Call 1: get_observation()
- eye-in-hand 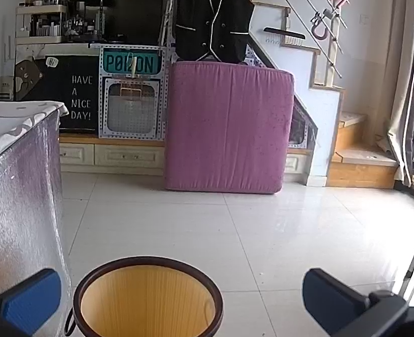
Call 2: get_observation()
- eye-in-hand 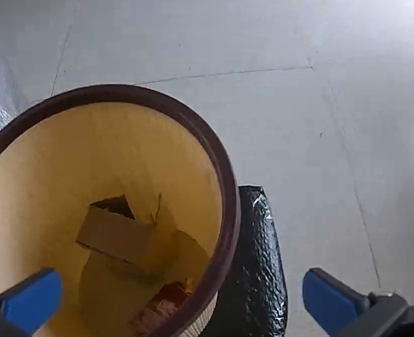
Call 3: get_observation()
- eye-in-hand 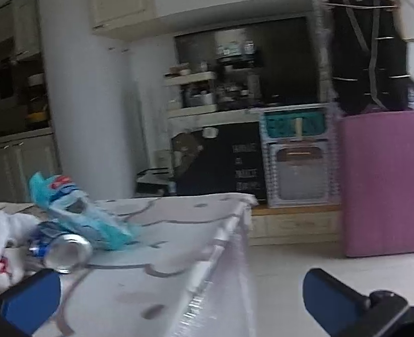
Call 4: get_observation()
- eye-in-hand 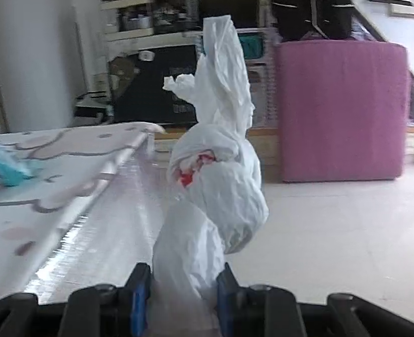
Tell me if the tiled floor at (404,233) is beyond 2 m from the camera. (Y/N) N
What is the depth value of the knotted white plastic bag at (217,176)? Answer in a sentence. I'd say 0.14 m.
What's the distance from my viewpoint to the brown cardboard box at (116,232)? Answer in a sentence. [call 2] I'd estimate 0.42 m.
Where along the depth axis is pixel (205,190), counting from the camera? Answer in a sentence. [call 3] It's roughly 2.38 m from the lens.
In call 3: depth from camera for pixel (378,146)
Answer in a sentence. It's 1.77 m away.
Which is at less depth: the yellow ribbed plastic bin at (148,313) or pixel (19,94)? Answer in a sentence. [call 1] That's the yellow ribbed plastic bin at (148,313).
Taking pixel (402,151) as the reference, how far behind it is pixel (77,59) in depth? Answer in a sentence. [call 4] Depth difference is 0.68 m.
